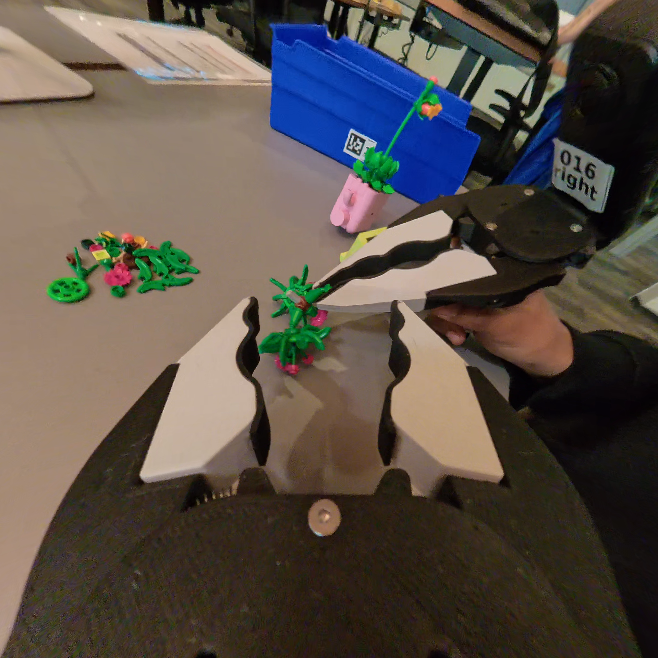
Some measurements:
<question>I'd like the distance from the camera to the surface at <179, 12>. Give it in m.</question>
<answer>About 2.392 m</answer>
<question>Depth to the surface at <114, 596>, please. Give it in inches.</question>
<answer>About 1.6 in</answer>
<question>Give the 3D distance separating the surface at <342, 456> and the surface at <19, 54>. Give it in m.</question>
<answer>About 0.514 m</answer>
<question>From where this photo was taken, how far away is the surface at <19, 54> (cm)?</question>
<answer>About 29.3 cm</answer>
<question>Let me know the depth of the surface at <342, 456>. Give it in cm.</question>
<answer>About 16.7 cm</answer>
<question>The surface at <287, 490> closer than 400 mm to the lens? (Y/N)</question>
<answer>Y</answer>
